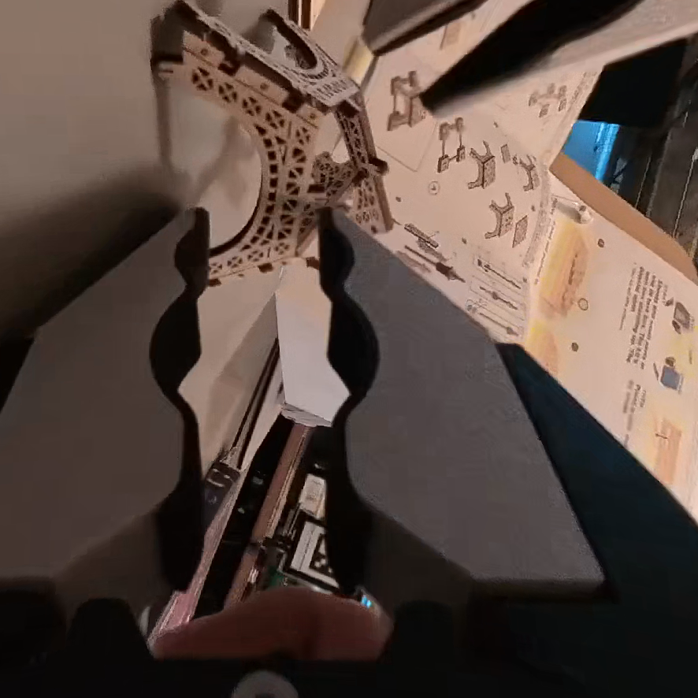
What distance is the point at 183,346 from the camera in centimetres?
10.4

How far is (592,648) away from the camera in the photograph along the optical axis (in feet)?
0.213

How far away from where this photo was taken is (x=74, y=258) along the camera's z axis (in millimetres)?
103

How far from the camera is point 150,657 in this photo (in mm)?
55

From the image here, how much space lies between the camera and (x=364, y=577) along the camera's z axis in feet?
0.264

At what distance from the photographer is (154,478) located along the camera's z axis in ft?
0.239

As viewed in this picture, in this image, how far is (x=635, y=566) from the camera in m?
0.072

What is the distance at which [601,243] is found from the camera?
0.493 meters
